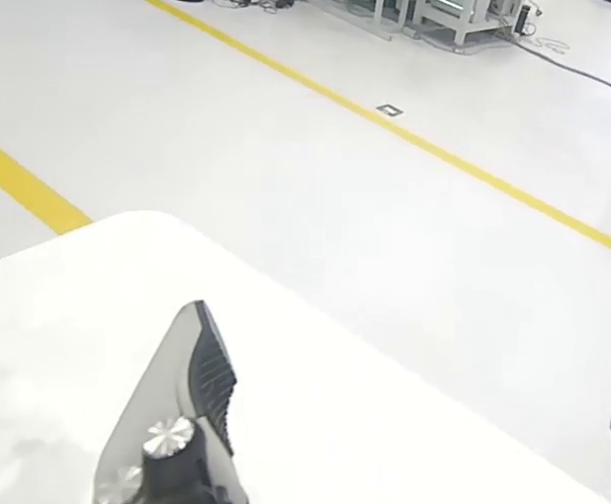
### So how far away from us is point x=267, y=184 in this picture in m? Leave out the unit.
1.94

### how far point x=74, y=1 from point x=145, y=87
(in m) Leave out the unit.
1.12

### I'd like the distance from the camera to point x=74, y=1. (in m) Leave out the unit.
3.16

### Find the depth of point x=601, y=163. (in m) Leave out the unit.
2.35

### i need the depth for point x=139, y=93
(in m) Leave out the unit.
2.40

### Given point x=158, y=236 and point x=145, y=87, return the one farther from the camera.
point x=145, y=87

